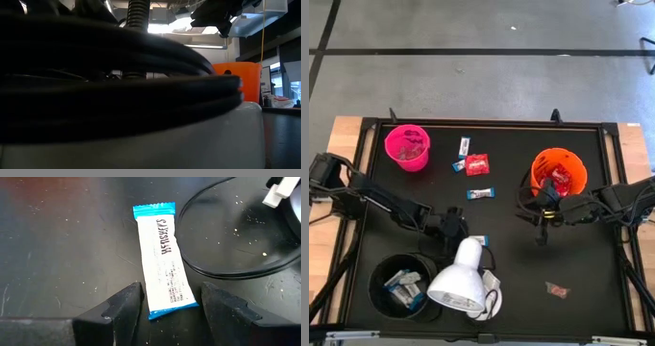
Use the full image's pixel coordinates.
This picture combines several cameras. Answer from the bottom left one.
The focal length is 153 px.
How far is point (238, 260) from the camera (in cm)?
11.8
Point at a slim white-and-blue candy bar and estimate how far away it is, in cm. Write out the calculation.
Pixel: (161, 261)
Edge pixels: (157, 203), (173, 310)
Span in pixels = √((173 − 157)² + (310 − 203)²) = 108 px
Physical span ≈ 7.9 cm
Depth = focal length × physical span ÷ span in pixels = 153 × 7.9 ÷ 108 = 11.2 cm
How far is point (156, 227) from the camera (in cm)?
11.1
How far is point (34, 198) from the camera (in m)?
0.13
